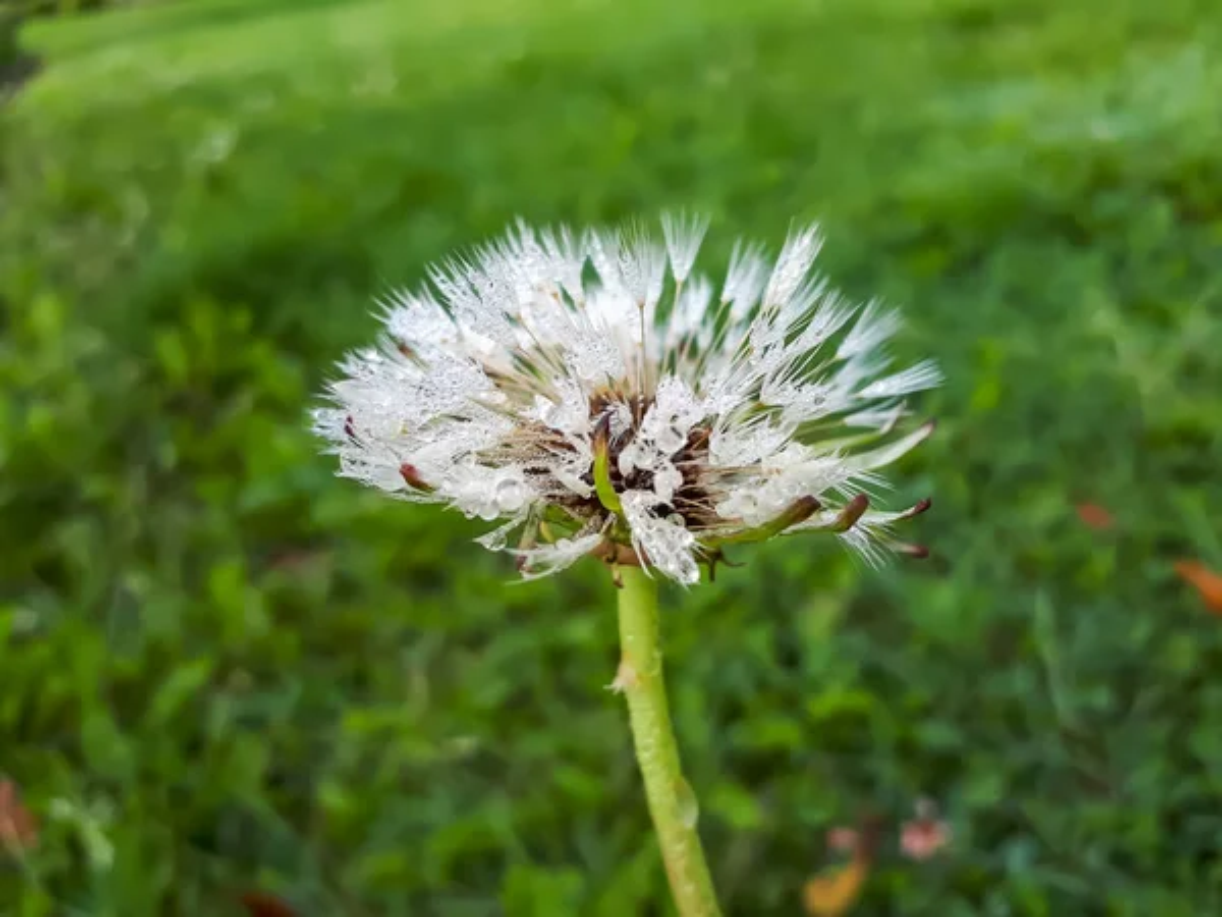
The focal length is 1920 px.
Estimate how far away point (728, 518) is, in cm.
11.2
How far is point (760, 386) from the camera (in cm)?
12.2
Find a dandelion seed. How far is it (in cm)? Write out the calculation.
Location: (634, 400)
Edge pixels: (335, 388), (927, 430)
Span in the image = √((927 - 335)² + (430 - 388)²) = 593 px
True span ≈ 3.7 cm
Depth = focal length × true span / span in the image = 1920 × 3.7 / 593 = 12.0 cm
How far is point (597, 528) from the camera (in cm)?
11.3
